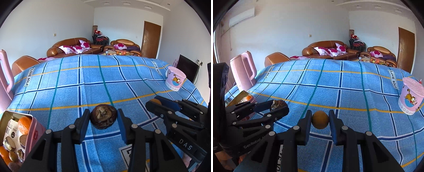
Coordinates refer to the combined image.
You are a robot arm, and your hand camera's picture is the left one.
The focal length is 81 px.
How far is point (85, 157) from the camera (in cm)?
9.7
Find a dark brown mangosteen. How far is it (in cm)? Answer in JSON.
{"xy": [104, 115], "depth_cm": 10.5}
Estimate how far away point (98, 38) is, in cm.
318.0
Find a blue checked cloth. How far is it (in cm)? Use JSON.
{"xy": [92, 79], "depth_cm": 25.4}
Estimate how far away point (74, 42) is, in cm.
232.1
